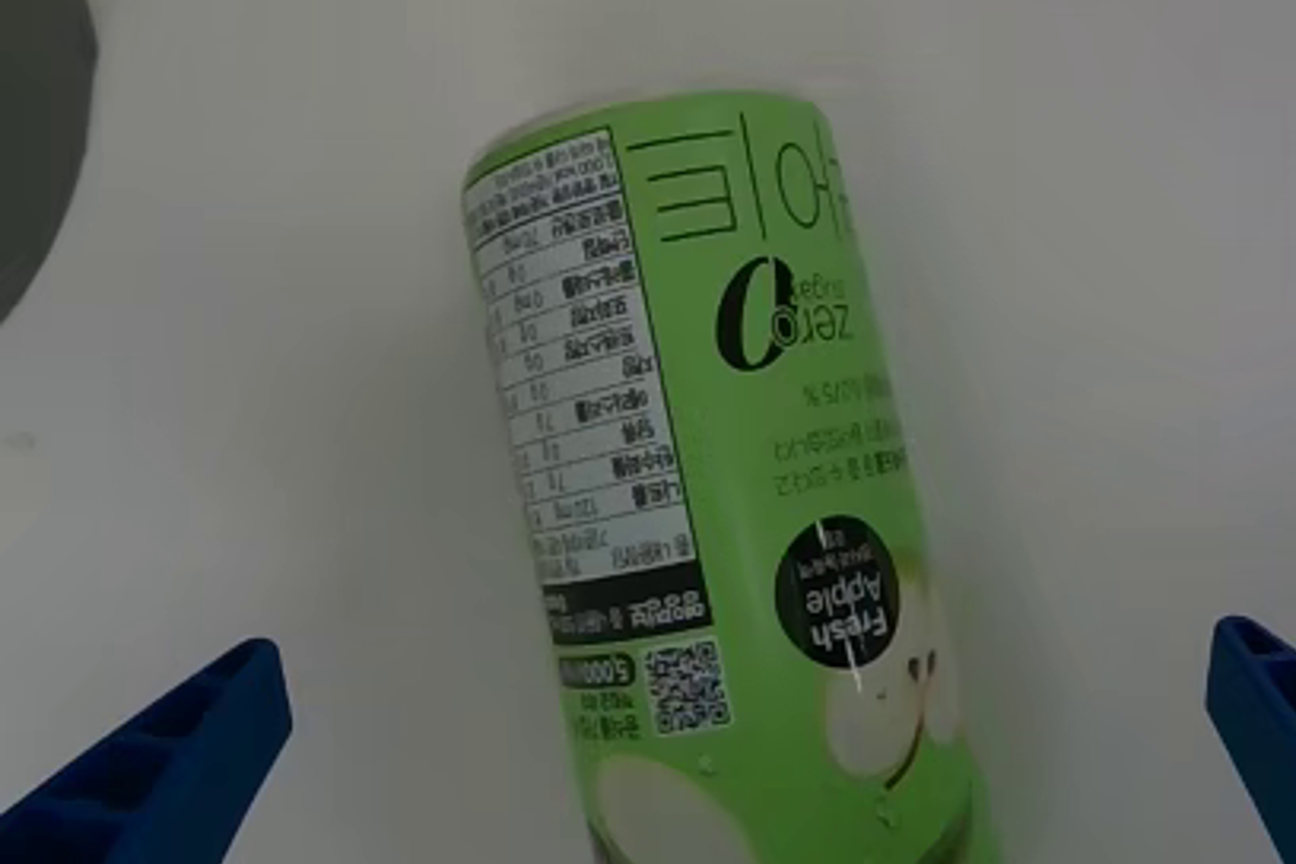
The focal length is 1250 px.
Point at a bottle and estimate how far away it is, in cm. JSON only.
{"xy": [751, 624], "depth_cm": 17.4}
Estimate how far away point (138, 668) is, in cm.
25.4
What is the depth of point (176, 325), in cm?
26.1
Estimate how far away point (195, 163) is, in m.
0.26
